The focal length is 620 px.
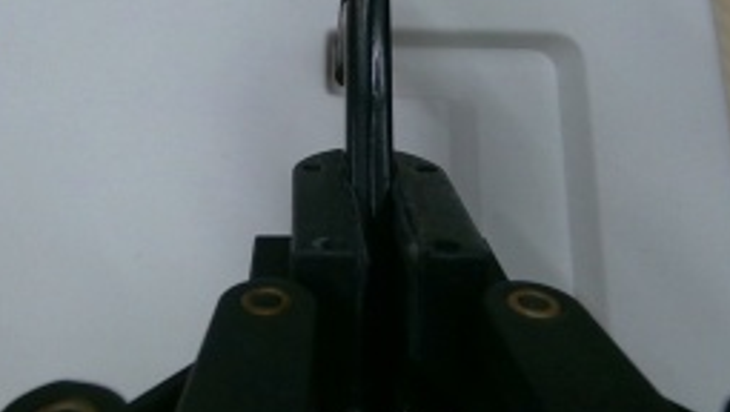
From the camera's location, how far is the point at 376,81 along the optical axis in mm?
99

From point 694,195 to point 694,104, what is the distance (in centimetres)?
2.4

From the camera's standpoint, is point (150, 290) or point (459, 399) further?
point (150, 290)

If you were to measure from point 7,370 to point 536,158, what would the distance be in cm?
13.8

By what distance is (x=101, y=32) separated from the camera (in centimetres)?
15.7

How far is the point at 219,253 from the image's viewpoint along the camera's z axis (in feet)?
0.484

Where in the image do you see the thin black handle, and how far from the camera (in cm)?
[367, 55], 9.9 cm

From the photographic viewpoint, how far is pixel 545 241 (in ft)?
0.547

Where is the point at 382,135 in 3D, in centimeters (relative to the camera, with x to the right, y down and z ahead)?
(0.2, -1.1, 9.7)

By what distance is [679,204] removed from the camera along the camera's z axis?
164 millimetres

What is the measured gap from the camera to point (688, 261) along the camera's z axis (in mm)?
162

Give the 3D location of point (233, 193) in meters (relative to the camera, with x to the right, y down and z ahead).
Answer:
(-0.033, -0.003, 0.153)

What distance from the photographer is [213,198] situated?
152 mm

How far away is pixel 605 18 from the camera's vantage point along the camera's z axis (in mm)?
171

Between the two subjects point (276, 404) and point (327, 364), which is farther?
point (327, 364)

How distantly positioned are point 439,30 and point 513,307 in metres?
0.112

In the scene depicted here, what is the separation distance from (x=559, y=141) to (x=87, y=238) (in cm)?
12.4

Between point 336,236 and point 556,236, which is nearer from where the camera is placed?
point 336,236
